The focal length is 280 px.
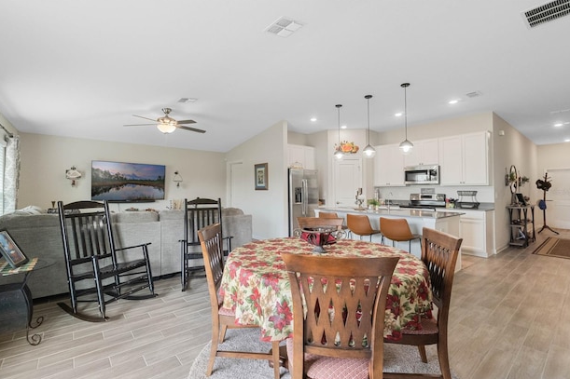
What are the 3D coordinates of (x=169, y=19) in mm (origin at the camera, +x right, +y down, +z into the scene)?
(-1071, -1579, 2570)

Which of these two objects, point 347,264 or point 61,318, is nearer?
point 347,264

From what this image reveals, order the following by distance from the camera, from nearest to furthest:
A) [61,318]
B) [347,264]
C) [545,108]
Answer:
1. [347,264]
2. [61,318]
3. [545,108]

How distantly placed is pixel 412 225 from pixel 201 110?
4063 mm

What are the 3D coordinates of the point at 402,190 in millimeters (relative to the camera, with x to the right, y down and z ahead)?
(2850, 24, 6817)

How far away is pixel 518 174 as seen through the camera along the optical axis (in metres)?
6.81

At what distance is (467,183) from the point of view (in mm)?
5515

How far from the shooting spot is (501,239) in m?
5.70

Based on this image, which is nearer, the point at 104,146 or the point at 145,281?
the point at 145,281

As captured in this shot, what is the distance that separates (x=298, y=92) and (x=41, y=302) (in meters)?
4.28

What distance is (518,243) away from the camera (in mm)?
6031

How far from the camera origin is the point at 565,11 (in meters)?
2.49

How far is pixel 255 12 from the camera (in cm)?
254

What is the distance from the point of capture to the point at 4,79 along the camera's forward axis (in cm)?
334

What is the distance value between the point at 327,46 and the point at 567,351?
3.44m

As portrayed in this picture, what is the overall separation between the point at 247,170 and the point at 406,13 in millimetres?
5115

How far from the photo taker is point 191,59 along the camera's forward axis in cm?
334

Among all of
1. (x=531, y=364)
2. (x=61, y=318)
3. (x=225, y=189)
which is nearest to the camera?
(x=531, y=364)

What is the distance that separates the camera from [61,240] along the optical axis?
307 centimetres

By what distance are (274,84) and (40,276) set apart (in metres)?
3.74

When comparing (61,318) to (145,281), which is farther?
(145,281)

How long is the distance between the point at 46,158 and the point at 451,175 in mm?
8202

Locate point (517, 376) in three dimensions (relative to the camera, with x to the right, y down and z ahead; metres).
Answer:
(1.56, 1.26, 1.90)
